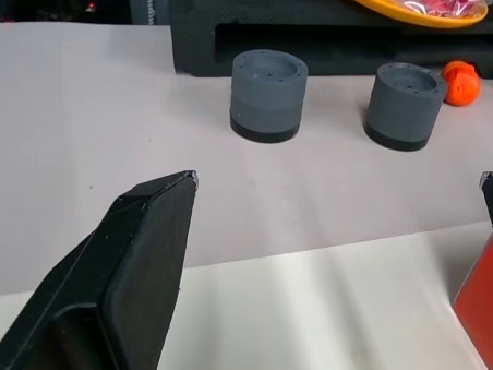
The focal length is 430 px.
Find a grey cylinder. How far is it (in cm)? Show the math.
Position in the image: (406, 102)
Edges: (371, 96), (435, 117)
Size in the image = √((435 − 371)² + (117 − 96)²) = 67 px
True size ≈ 5.8 cm
Depth = focal length × true size ÷ size in the image = 430 × 5.8 ÷ 67 = 37.2 cm
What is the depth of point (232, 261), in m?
0.254
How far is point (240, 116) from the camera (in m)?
0.352
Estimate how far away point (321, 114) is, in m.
0.409
